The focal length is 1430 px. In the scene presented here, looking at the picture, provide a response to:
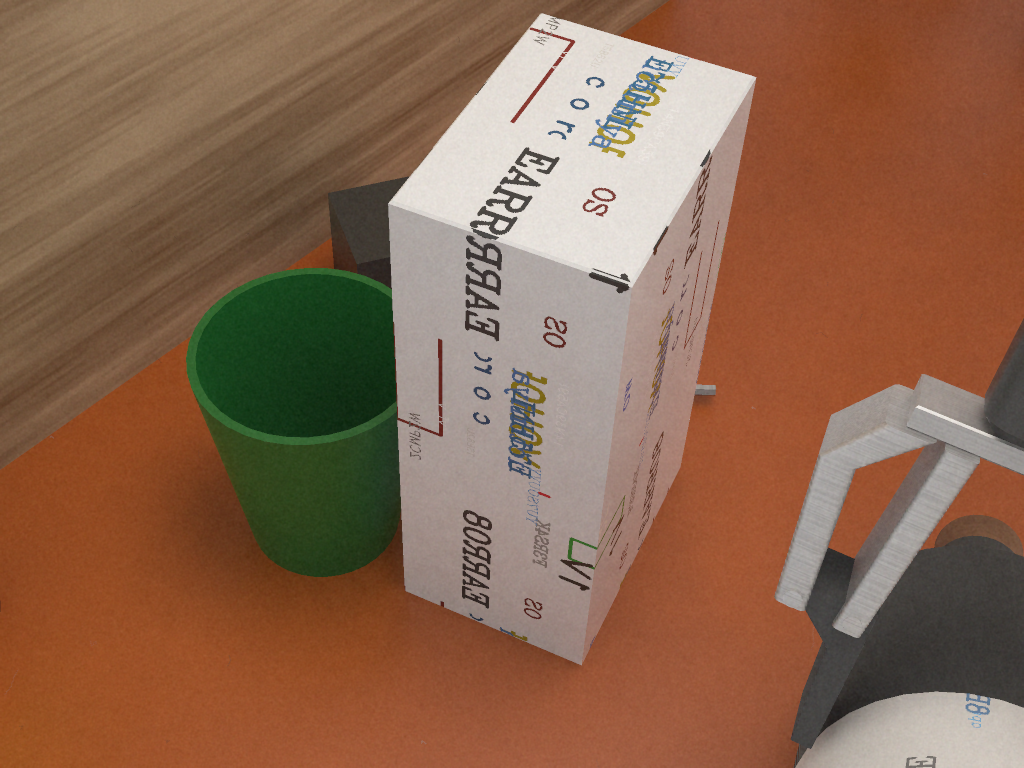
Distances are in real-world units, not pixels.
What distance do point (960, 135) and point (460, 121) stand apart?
1.240 ft

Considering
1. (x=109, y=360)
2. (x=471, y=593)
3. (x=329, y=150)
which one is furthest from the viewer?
(x=329, y=150)

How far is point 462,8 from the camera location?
2.022ft

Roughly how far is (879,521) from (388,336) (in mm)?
198

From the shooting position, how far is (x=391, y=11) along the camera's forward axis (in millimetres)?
579

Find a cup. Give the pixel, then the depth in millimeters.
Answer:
[305, 385], 518 millimeters

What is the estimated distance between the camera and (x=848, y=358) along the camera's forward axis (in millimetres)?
591

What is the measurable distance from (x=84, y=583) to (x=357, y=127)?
0.720 ft

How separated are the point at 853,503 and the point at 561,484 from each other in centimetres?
16.5

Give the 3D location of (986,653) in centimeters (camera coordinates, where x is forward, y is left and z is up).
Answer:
(36.7, -12.1, -6.9)

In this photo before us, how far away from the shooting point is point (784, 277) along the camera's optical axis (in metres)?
0.621

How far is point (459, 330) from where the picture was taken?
1.296 ft

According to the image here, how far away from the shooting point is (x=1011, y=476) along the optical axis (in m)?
0.553

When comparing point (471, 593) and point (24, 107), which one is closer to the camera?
point (24, 107)

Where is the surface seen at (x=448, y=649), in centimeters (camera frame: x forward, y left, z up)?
(49.4, 2.2, -9.1)

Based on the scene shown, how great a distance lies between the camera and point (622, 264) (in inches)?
14.12

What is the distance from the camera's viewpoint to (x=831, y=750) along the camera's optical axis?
1.162 ft

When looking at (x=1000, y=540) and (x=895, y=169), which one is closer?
(x=1000, y=540)
